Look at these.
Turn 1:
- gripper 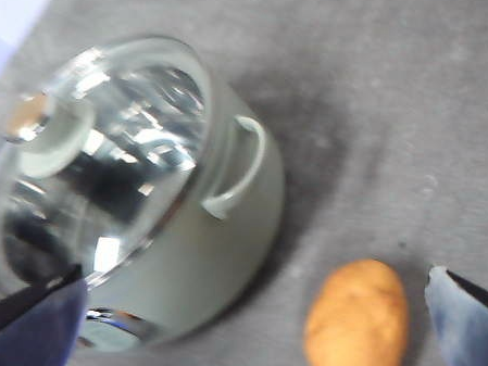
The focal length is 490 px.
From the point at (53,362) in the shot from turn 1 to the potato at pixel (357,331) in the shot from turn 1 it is 230 millimetres.
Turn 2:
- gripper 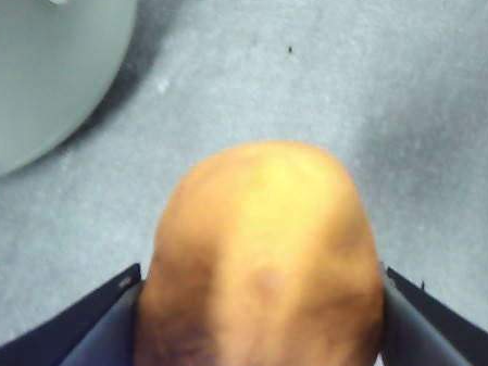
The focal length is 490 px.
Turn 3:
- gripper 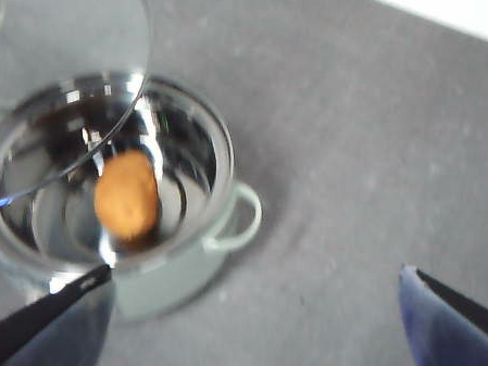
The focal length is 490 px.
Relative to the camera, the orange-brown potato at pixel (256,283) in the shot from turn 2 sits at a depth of 94 millimetres.
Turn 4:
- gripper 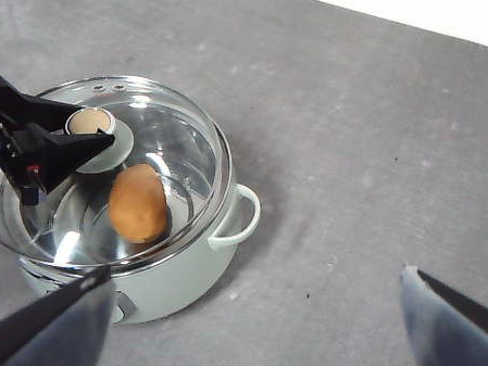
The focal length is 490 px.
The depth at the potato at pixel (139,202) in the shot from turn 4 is 523 millimetres.
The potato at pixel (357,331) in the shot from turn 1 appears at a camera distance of 306 millimetres.
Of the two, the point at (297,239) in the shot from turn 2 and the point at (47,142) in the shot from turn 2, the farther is the point at (47,142) in the shot from turn 2.
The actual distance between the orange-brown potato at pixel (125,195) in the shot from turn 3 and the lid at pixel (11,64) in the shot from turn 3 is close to 365 millimetres.
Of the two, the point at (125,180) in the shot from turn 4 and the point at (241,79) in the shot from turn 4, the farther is the point at (241,79) in the shot from turn 4.
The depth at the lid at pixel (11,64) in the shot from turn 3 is 711 millimetres.
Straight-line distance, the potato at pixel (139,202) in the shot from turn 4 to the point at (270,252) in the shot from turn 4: 175 millimetres.
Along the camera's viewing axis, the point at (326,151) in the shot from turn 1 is 449 millimetres out.
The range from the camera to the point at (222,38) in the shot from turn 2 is 328 millimetres.
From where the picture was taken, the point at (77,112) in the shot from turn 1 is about 366 millimetres away.
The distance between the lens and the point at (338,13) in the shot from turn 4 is 864 millimetres.
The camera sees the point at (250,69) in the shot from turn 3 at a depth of 716 millimetres.
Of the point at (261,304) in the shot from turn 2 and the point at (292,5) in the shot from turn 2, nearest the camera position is the point at (261,304) in the shot from turn 2.
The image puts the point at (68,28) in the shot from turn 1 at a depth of 837 millimetres.
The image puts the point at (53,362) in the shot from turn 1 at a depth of 112 millimetres.
